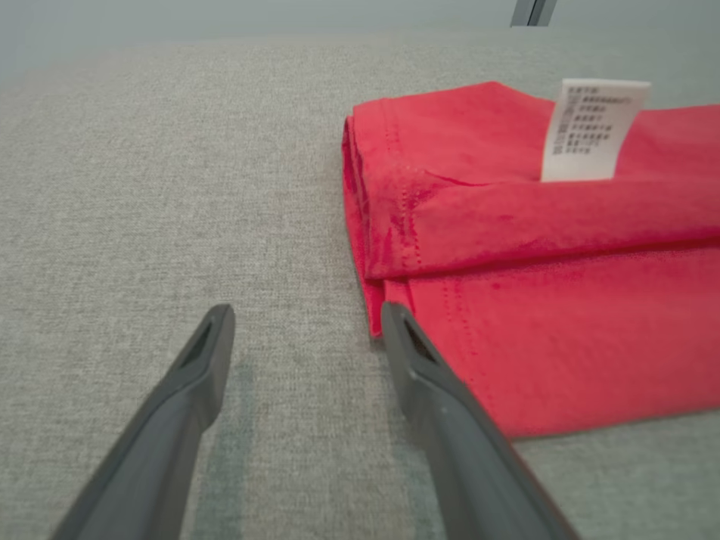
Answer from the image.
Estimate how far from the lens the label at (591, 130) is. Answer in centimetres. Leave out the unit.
12.8
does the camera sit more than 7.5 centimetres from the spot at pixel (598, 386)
yes
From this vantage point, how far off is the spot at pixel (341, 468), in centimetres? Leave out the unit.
10.0
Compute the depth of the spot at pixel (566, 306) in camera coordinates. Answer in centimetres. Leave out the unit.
12.5
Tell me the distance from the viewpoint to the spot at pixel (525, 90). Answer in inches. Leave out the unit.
9.1
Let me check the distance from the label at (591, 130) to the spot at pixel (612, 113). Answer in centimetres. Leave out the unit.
0.7
